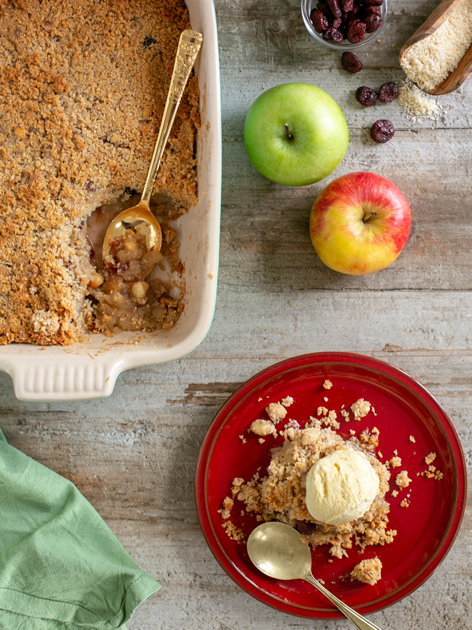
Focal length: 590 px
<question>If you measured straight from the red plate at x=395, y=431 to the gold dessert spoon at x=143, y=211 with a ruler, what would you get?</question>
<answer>259 millimetres.</answer>
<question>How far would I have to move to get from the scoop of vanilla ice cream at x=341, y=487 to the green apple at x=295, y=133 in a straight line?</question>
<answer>257 millimetres.</answer>
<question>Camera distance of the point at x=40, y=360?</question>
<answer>407 millimetres.</answer>
